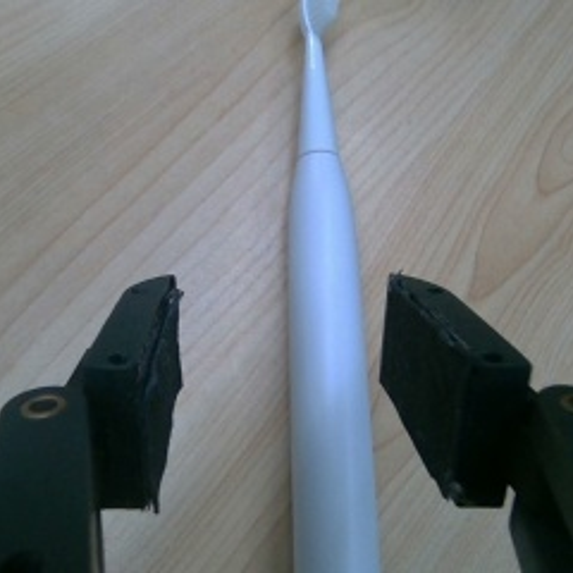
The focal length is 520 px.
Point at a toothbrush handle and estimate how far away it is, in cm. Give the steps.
Position in the image: (325, 359)
Endpoints: (290, 288), (359, 285)
Size in the image = sqrt((359 - 290)^2 + (288 - 285)^2) = 69 px
Actual size: about 2.3 cm
Distance = focal length * actual size / size in the image = 520 * 2.3 / 69 = 17.3 cm
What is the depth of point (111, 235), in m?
0.19
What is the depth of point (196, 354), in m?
0.18
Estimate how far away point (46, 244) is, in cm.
19.1
